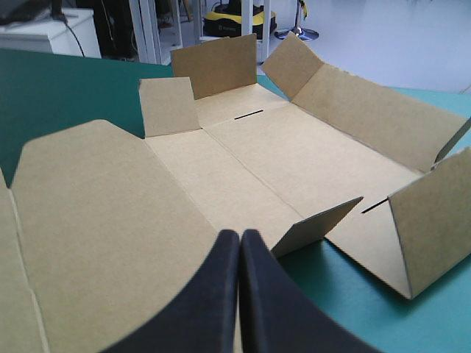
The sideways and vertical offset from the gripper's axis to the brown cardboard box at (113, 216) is 5.5 in left and 5.2 in down.
